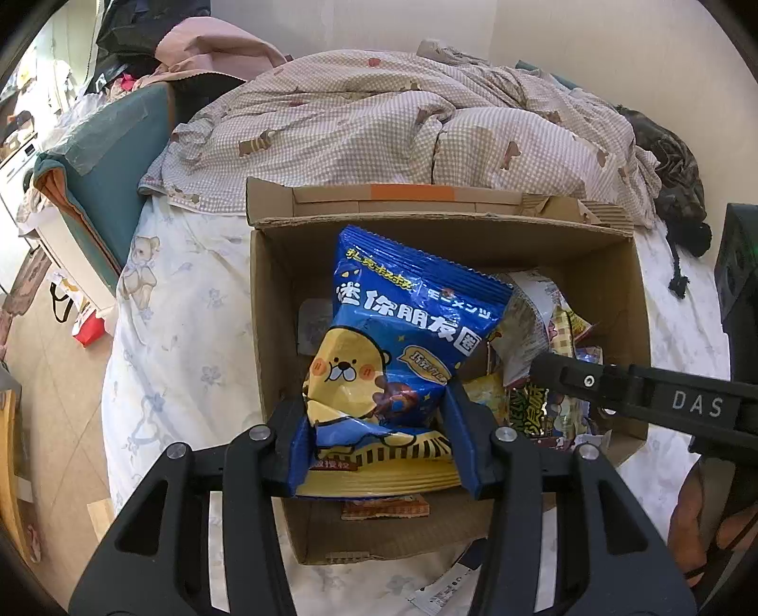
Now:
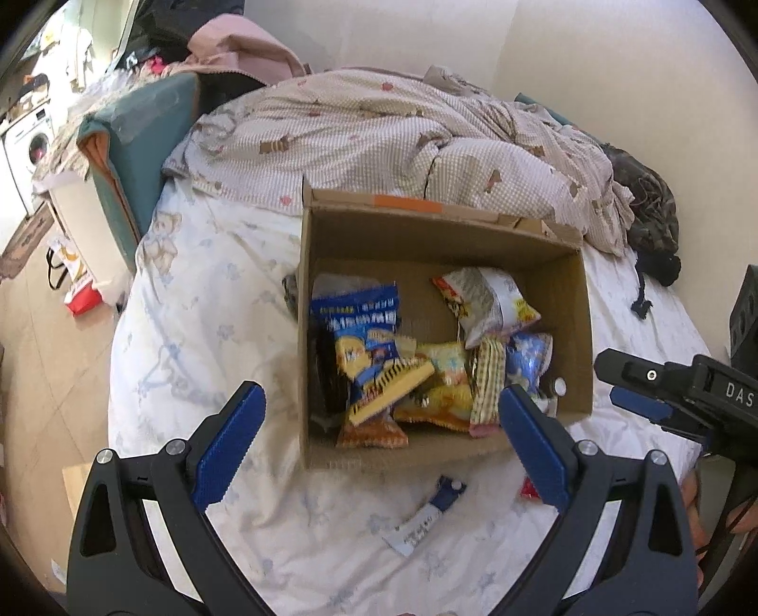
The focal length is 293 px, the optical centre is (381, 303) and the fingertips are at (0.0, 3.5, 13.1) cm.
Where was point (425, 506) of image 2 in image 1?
[454, 567]
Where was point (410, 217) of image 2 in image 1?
[408, 218]
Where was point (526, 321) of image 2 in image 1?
[575, 336]
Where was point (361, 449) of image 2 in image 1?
[372, 522]
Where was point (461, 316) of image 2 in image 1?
[493, 338]
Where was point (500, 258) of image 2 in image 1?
[533, 255]
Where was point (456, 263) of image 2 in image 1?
[480, 267]
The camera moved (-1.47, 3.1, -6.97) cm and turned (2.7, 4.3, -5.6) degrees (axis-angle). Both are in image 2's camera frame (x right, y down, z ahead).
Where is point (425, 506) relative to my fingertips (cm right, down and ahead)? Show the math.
Same point in image 1: (454, 567)
Lens distortion: too large to triangulate
Depth ≈ 21.4 cm
Right of the camera ≈ 4.0 cm
Down from the camera ≈ 18.2 cm
Offset = (right, down, depth) − fingertips = (4.0, 18.2, 21.4) − (0.0, 3.5, 13.1) = (4.0, 14.7, 8.3) cm
If I closed now, would that point be between the fingertips? no
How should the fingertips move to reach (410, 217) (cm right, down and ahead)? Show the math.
Same point in image 1: (408, 218)
Lens distortion: too large to triangulate
Depth ≈ 21.5 cm
Right of the camera ≈ 2.2 cm
Down from the camera ≈ -6.6 cm
Offset = (right, down, depth) − fingertips = (2.2, -6.6, 21.5) − (0.0, 3.5, 13.1) = (2.2, -10.1, 8.4) cm
If I closed now, would that point be between the fingertips? no
